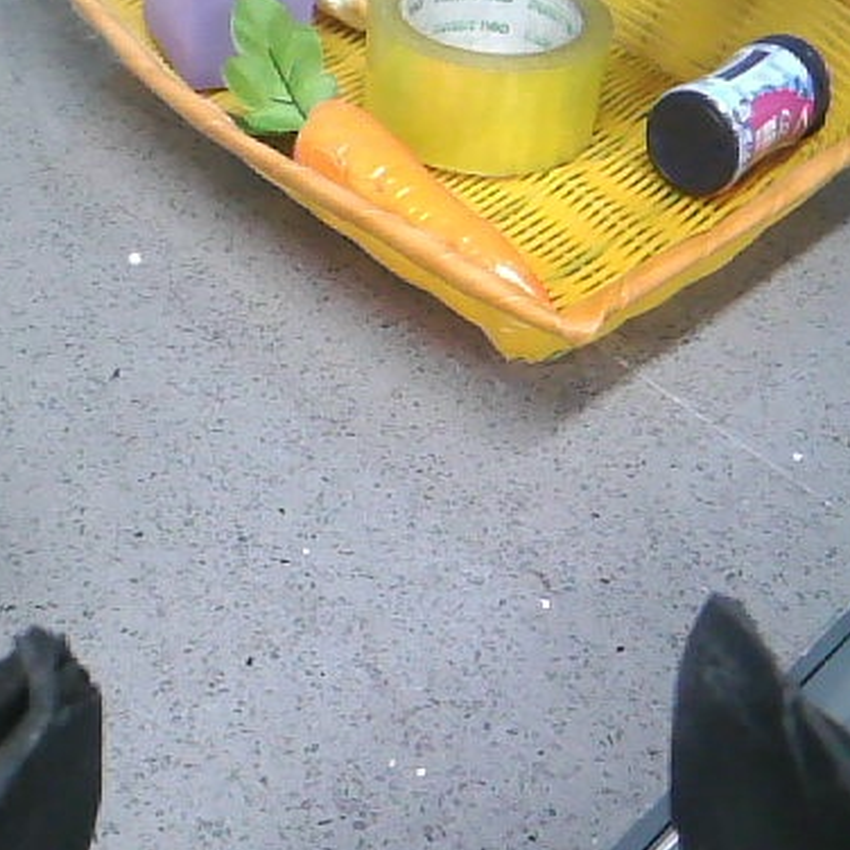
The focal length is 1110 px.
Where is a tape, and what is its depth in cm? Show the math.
Pixel: (482, 75)
Edges: (367, 80), (600, 80)
Apparent size = 600 - 367 = 233 px
Actual size ≈ 10.2 cm
Distance from the camera = focal length · actual size / apparent size = 1110 · 10.2 / 233 = 48.6 cm
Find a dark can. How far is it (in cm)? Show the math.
Pixel: (713, 125)
Edges: (656, 163), (827, 64)
Apparent size = √((827 - 656)² + (163 - 64)²) = 198 px
Actual size ≈ 8.6 cm
Distance from the camera = focal length · actual size / apparent size = 1110 · 8.6 / 198 = 48.2 cm
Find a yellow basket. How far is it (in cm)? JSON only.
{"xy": [613, 238], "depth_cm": 47.5}
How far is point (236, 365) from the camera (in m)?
0.423
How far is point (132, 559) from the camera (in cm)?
36.1
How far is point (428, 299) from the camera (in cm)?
45.4
